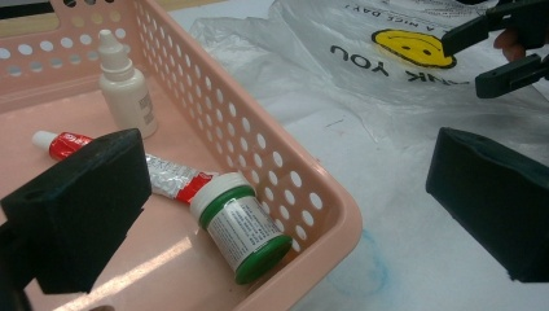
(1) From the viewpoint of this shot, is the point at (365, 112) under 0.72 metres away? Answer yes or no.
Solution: Yes
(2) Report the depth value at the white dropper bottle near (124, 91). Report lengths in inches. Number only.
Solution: 7.8
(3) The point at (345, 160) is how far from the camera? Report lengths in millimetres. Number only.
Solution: 248
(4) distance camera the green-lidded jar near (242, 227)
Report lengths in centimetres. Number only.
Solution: 15.3
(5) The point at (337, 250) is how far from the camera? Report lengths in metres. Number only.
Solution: 0.105
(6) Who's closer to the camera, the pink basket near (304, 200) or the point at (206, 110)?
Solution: pink basket near (304, 200)
